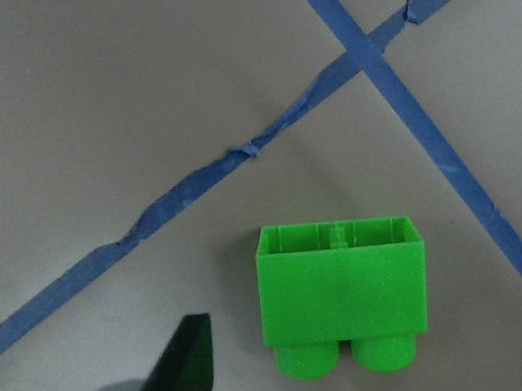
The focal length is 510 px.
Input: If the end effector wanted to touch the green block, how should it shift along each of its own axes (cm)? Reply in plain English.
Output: In the end effector's own frame, reaching the green block takes a move of 0.5 centimetres to the left, 0.3 centimetres up and 2.9 centimetres forward.
